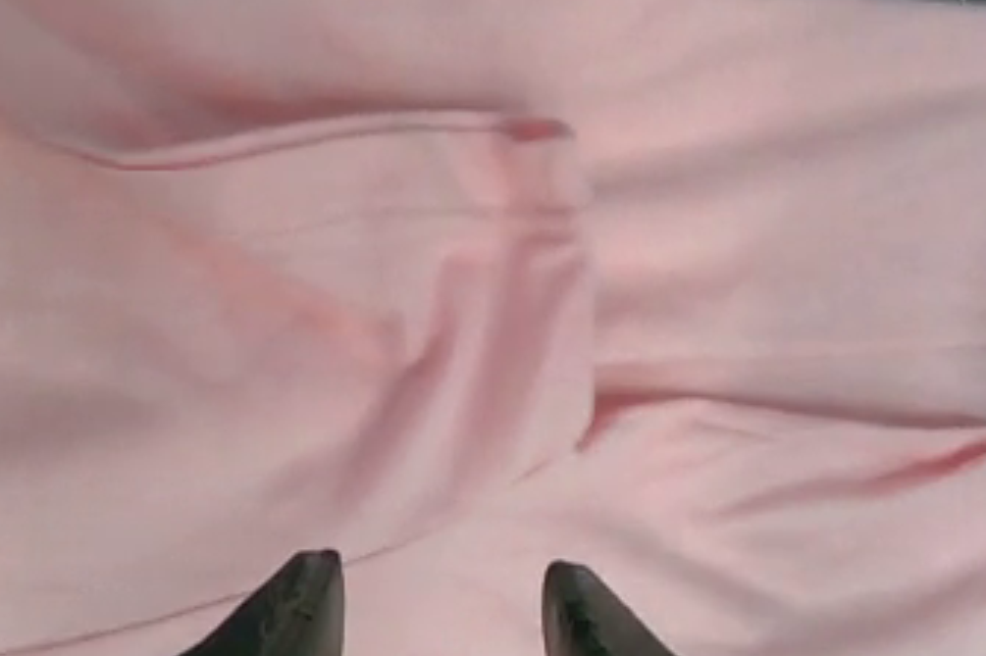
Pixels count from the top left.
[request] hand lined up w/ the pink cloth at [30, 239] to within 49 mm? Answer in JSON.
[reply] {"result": false}
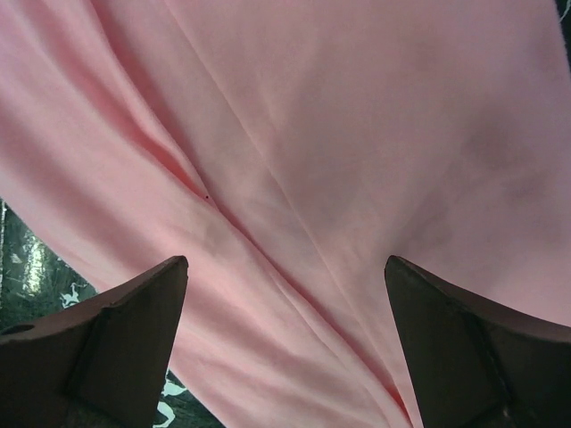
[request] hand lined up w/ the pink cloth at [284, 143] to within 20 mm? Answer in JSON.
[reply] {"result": false}
